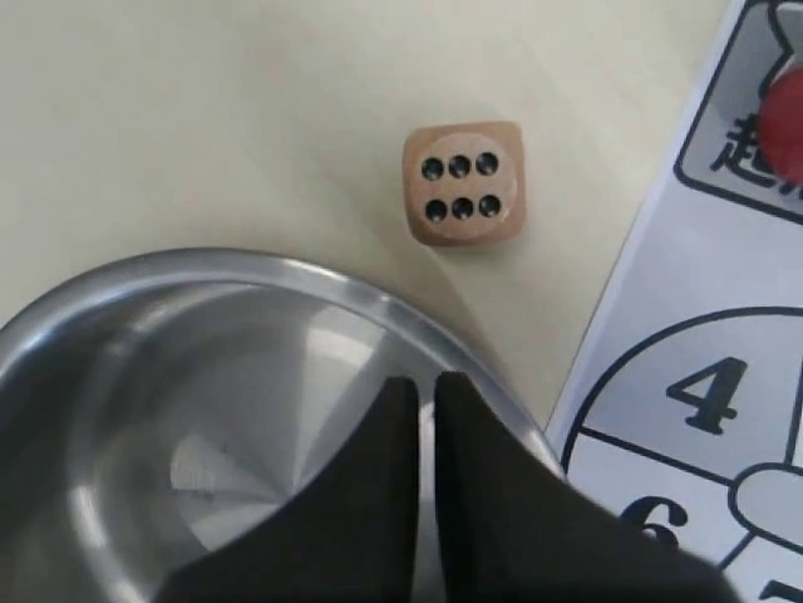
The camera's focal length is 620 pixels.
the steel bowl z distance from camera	19.7 centimeters
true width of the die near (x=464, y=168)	2.9 centimeters
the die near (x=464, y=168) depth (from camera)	15.0 centimeters
